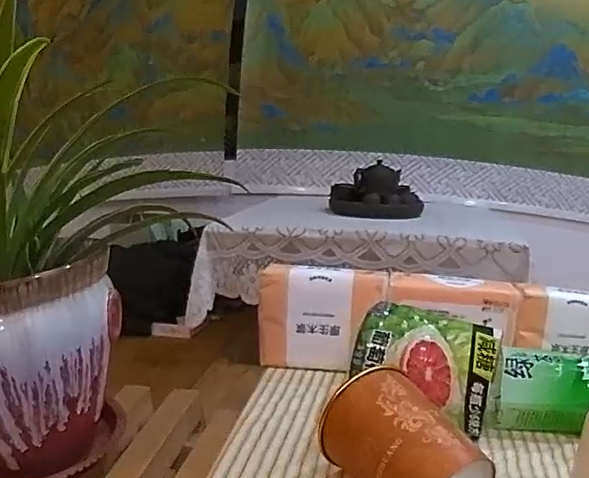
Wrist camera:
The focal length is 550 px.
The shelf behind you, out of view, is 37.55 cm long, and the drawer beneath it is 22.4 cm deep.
Which is further off, point (203, 325) or point (436, 60)?
point (436, 60)
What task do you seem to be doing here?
I seem to be handling or tidying household items on a table, though the exact task isn't clear.
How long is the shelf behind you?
The shelf behind me is 37.55 cm long.
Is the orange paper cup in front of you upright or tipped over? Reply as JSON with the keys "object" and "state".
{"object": "orange paper cup", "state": "tipped over"}
depth from camera for point (400, 131)
No need to be exact. Spell it out.
one hundred eighty-one centimetres
From the camera's point of view, is point (104, 33) or the grapefruit-label bottle at (418, 354) farther away?
point (104, 33)
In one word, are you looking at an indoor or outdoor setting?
Indoor
nearer the camera? the potted plant at (16, 363) or the green bottle at (551, 390)
the potted plant
